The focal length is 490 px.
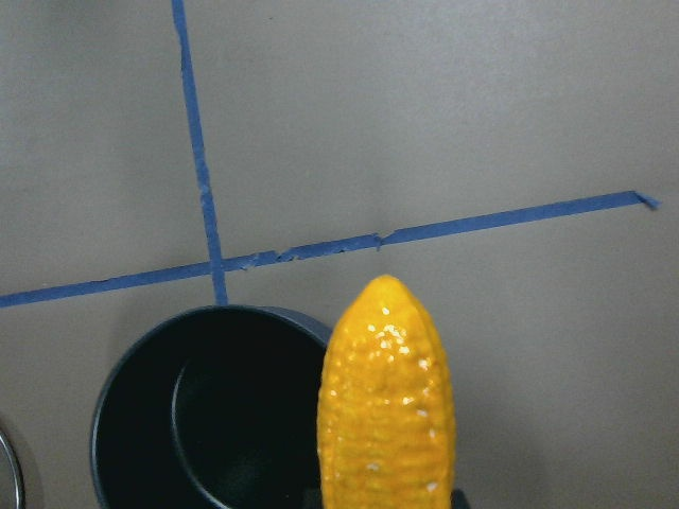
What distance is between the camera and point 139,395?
341 millimetres

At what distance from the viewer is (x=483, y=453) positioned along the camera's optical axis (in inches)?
13.88

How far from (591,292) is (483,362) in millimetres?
91

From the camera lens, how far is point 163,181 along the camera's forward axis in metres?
0.40

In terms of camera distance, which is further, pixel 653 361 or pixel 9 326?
pixel 9 326

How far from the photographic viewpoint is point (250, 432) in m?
0.37

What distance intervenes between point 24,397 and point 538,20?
500 mm

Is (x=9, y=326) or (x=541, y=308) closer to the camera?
(x=541, y=308)

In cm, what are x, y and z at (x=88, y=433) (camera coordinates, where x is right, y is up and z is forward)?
(-20.2, -14.5, 39.2)

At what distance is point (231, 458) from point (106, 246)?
0.20m

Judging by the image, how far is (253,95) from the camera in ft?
1.27

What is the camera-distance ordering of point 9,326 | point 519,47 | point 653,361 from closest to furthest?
point 653,361 → point 519,47 → point 9,326

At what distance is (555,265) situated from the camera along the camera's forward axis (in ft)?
1.16

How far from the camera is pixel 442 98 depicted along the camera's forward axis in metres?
0.37

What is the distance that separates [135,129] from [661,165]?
40.0 centimetres

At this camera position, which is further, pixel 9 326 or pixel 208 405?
pixel 9 326

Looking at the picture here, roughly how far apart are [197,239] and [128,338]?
0.10 metres

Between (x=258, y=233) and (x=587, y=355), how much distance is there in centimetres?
25.7

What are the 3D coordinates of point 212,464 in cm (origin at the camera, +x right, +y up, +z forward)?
(-9.7, -16.1, 37.3)

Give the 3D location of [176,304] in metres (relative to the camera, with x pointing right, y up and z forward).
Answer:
(-0.130, -0.041, 0.388)

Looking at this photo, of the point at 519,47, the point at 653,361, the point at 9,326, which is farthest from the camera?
the point at 9,326

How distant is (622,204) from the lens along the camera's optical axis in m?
0.35

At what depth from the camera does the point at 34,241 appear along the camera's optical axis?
407mm
